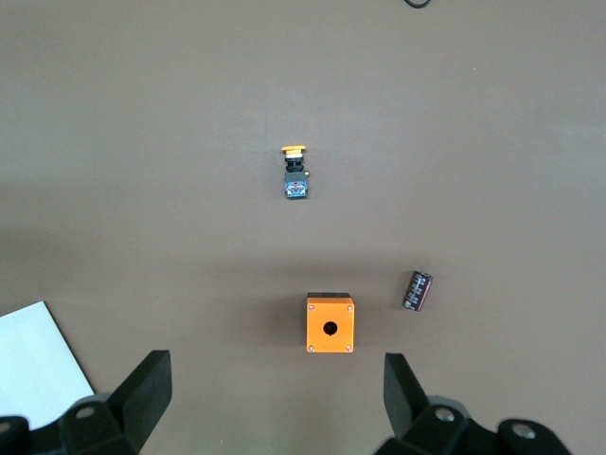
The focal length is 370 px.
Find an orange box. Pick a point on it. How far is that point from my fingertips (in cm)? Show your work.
Where the fingertips would meet: pixel (281, 362), depth ≈ 16.4 cm
Orange box: pixel (331, 310), depth ≈ 56.0 cm
Forward = object depth − fingertip depth = 56.0 − 16.4 = 39.6 cm
Right of the fingertips ≈ 5.1 cm
Down from the fingertips ≈ 6.5 cm
Distance = √(forward² + right² + down²) = √(39.6² + 5.1² + 6.5²) = 40.5 cm
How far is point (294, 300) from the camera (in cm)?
62.2
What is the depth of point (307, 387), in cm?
64.0
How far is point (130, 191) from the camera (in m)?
0.602
